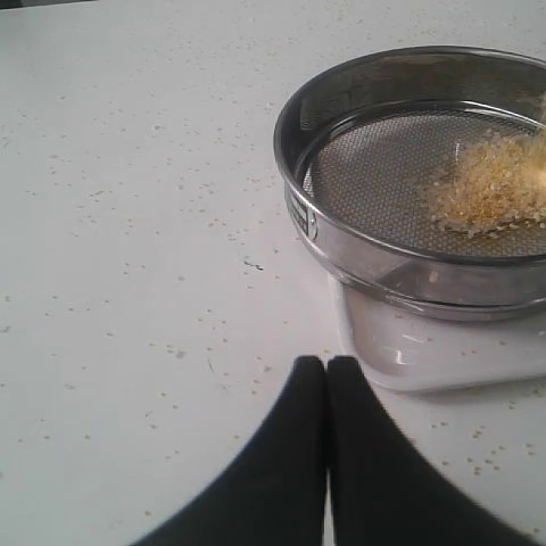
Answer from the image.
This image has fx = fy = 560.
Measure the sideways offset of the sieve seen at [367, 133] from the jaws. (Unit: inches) 1.3 inches to the right
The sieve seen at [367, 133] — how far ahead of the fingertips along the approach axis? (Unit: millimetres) 291 millimetres
